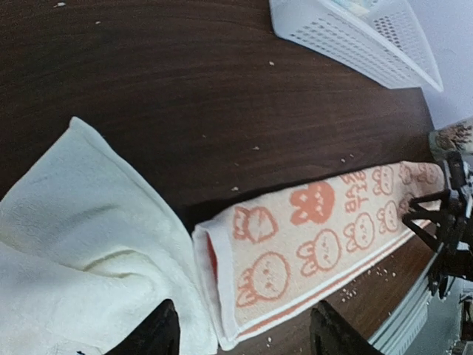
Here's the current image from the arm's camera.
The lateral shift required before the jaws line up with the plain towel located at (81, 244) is 117 millimetres left.
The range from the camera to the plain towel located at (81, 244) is 149 millimetres.
